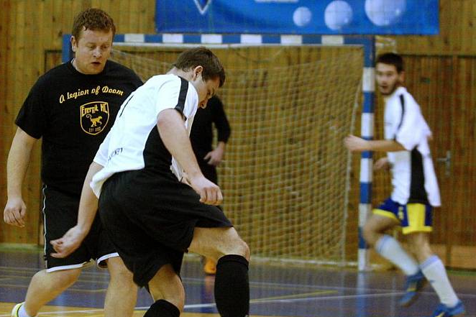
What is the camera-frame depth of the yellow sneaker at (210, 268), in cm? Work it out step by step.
Opposite edges: (209, 258), (209, 275)
Real span across the view ≈ 17.6 cm
Span in the image = 275 - 258 = 17 px
Focal length ≈ 2000 px
Depth = focal length * real span / span in the image = 2000 * 17.6 / 17 = 2070.6 cm
